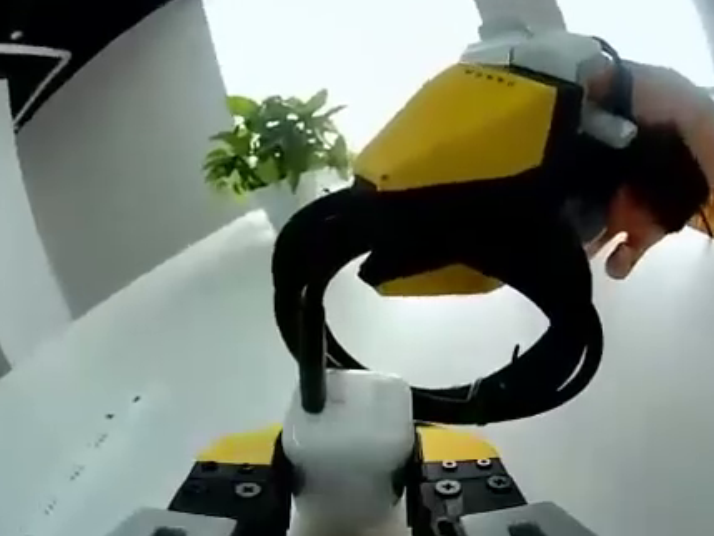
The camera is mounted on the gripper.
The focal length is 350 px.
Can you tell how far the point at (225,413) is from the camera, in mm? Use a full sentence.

Along the camera's viewing axis, the point at (225,413) is 233 mm out.

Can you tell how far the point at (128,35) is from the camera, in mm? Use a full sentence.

Along the camera's viewing axis, the point at (128,35) is 1963 mm out.

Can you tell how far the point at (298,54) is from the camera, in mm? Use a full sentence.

Along the camera's viewing axis, the point at (298,54) is 1964 mm out.

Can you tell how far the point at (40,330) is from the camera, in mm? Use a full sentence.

Along the camera's viewing axis, the point at (40,330) is 2140 mm out.

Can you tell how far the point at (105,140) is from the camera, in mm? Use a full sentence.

Along the camera's viewing axis, the point at (105,140) is 2306 mm out.

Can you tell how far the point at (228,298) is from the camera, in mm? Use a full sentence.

Along the camera's viewing axis, the point at (228,298) is 492 mm out.

